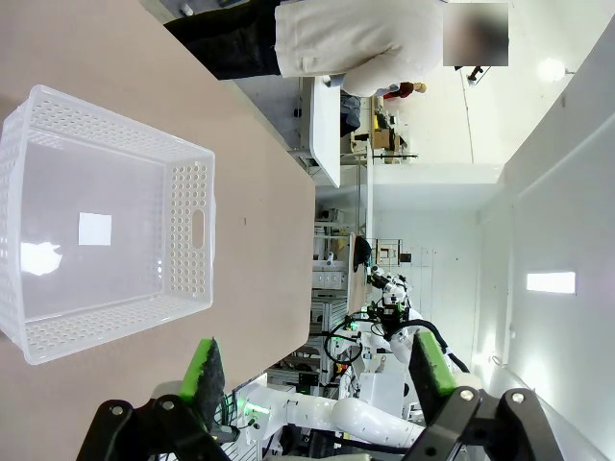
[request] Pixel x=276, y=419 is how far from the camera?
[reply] About 97.8 cm from the camera.
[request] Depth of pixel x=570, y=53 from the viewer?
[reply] Depth: 253.3 cm.
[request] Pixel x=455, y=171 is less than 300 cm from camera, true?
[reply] Nope.
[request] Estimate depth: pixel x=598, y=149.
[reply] About 189.5 cm.
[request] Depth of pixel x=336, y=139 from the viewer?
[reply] Maybe 170.8 cm.
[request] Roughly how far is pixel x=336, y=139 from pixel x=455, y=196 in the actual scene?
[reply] 323.4 cm or so.
